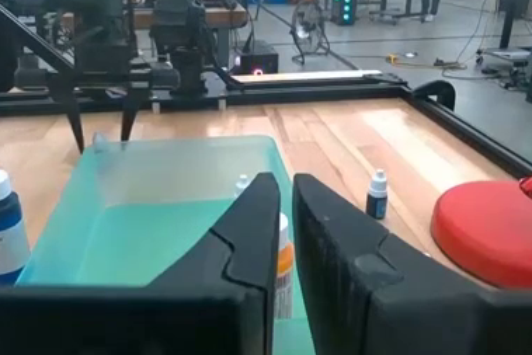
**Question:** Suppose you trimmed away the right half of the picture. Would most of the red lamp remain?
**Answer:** no

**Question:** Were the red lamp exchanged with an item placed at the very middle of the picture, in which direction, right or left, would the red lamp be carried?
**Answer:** left

